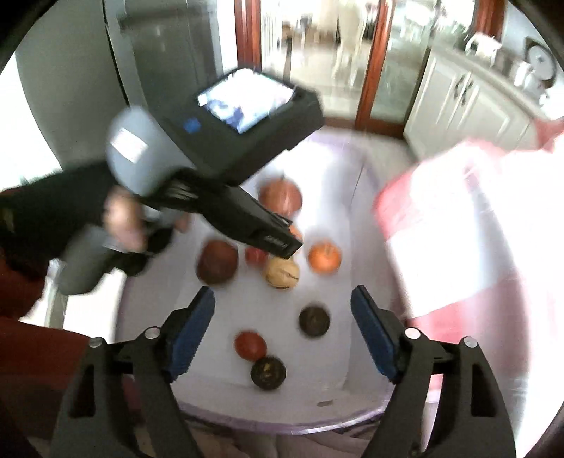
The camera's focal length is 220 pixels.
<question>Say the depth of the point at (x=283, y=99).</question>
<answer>around 113 millimeters</answer>
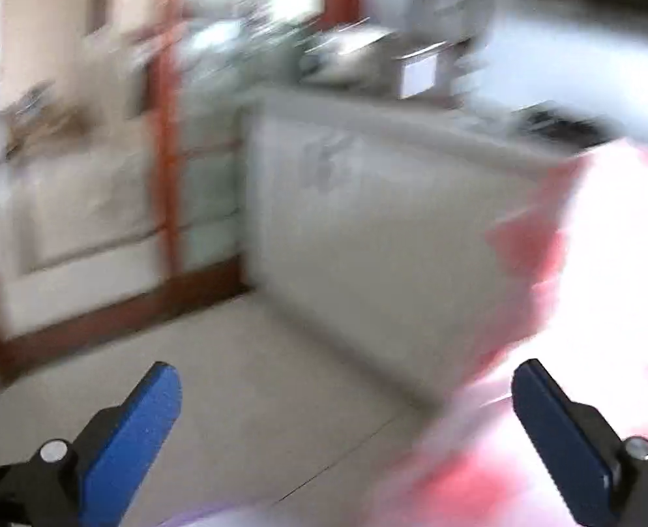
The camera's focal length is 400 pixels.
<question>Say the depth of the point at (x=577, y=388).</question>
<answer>around 279 millimeters</answer>
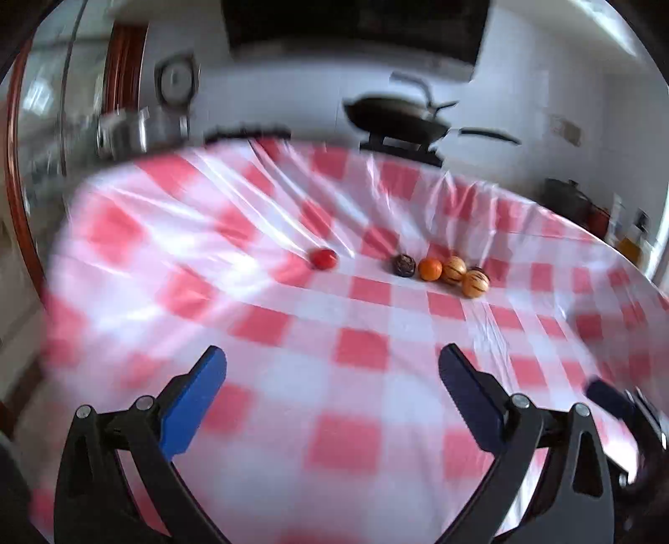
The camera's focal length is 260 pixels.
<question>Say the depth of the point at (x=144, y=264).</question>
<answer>around 204 millimeters</answer>
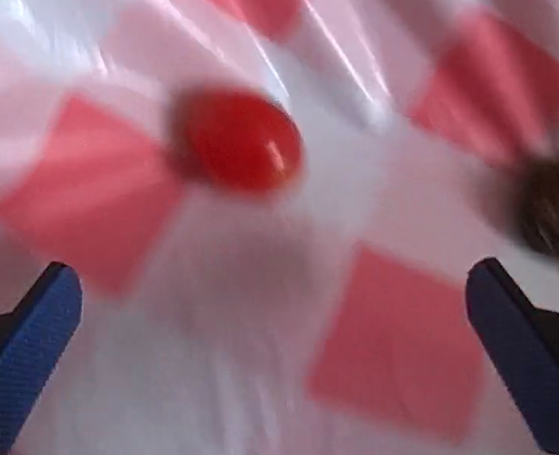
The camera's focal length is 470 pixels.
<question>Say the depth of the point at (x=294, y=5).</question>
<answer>around 149 millimeters</answer>
